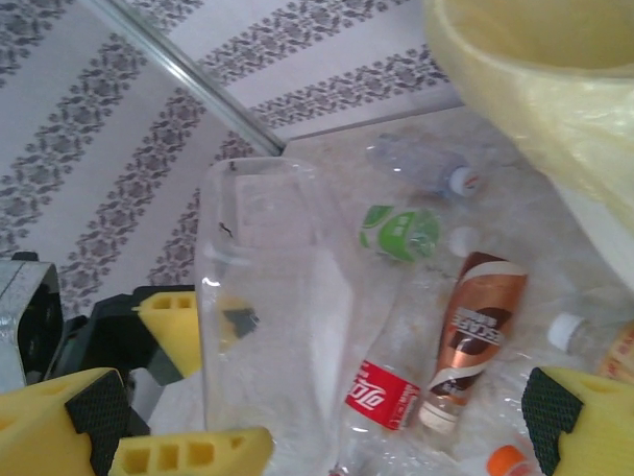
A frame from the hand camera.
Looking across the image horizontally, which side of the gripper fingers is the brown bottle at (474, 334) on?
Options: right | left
right
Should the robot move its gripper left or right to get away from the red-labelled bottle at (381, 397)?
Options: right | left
left
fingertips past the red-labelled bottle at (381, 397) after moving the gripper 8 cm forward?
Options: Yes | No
No
